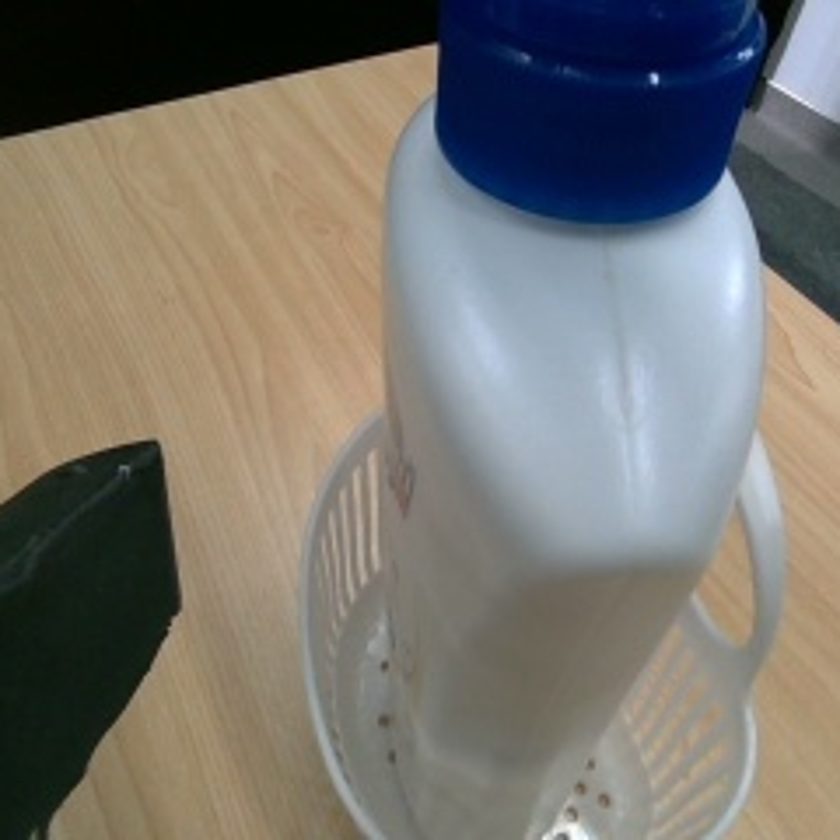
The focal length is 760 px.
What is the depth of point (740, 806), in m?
0.155
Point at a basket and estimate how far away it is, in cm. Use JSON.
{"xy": [666, 775], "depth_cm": 20.8}
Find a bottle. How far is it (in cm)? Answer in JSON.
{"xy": [575, 281], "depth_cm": 8.6}
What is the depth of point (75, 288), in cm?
37.0
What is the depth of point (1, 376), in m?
0.334
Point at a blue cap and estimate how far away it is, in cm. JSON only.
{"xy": [596, 89], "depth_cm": 7.6}
